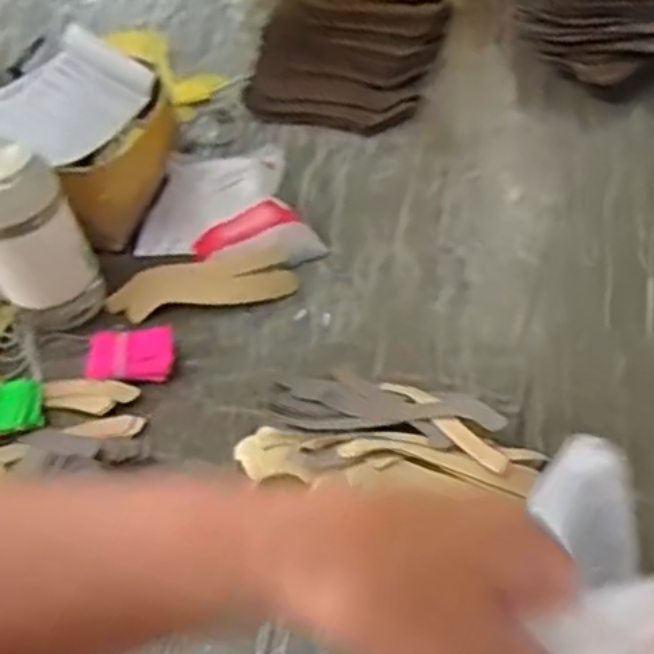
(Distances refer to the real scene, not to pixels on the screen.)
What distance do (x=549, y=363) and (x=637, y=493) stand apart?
0.473ft

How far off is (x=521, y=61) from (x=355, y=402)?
20.95 inches

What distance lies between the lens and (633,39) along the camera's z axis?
0.882 meters

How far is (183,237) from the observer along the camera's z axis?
2.688 ft

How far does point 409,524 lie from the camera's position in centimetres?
23.4

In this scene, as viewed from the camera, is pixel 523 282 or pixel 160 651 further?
pixel 523 282

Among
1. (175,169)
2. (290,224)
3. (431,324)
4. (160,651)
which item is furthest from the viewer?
(175,169)

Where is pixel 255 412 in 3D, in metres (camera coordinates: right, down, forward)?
(-0.058, 0.073, 0.666)

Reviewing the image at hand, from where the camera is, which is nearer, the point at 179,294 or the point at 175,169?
the point at 179,294

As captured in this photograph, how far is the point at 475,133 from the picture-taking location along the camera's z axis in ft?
2.918

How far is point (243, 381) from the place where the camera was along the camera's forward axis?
690 mm

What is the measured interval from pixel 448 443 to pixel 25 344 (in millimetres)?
404

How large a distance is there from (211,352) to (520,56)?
0.533 meters

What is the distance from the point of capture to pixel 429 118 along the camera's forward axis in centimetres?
92.1

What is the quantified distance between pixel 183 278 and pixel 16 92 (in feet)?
0.781

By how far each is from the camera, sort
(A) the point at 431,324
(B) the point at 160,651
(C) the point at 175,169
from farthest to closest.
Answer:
(C) the point at 175,169 > (A) the point at 431,324 > (B) the point at 160,651

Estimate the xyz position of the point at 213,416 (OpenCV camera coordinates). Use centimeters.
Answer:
(-9.2, 7.7, 66.8)

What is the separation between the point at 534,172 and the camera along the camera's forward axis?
2.726 feet

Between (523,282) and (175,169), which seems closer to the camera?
(523,282)

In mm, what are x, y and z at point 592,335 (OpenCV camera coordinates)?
(231, 7, 670)

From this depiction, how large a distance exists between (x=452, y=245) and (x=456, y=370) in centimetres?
15.2

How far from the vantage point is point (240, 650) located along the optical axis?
1.708 feet

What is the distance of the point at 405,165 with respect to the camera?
871 mm
